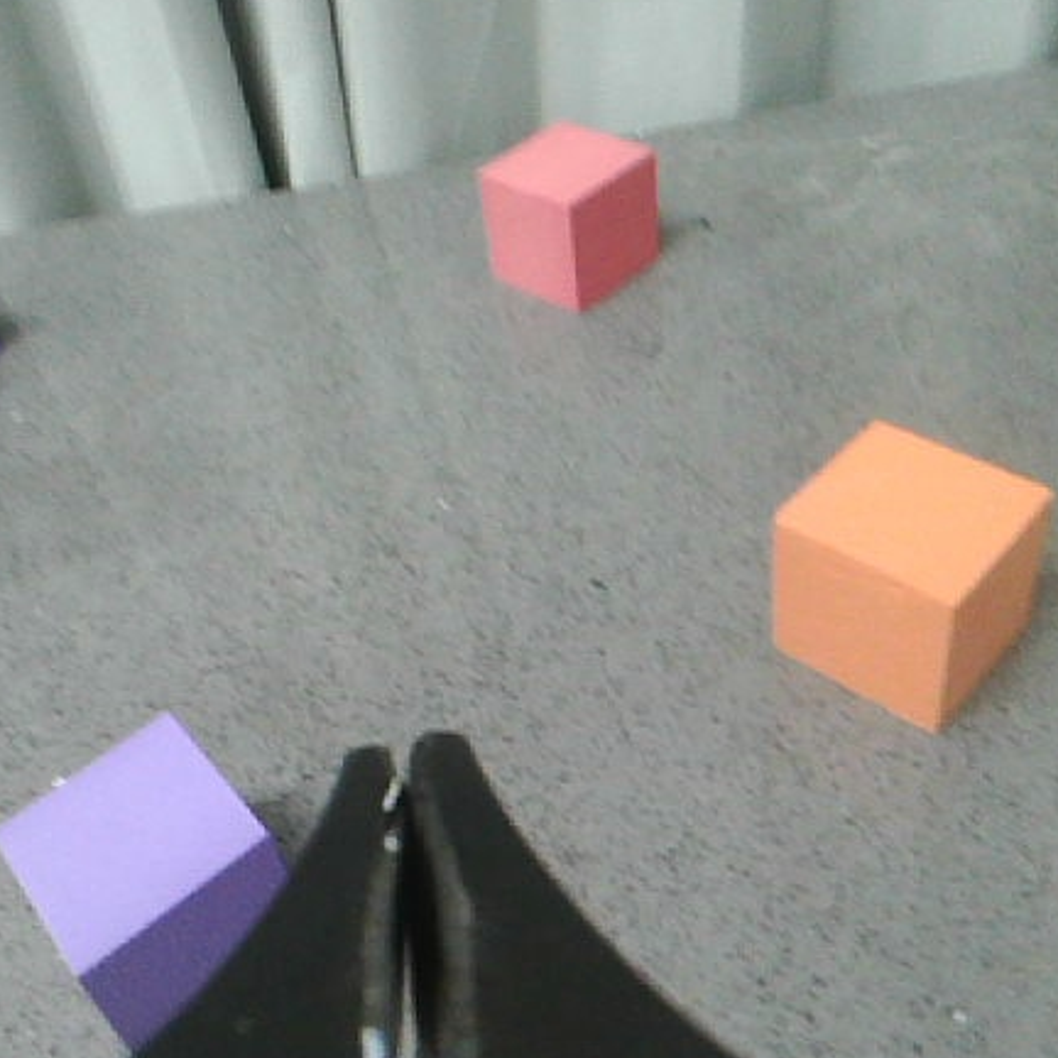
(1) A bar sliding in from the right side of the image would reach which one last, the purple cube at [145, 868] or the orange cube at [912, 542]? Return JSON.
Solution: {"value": "the purple cube"}
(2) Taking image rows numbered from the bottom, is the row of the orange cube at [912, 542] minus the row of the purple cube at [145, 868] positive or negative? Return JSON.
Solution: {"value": "positive"}
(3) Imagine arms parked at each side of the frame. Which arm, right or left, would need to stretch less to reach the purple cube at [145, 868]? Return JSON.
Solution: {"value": "left"}
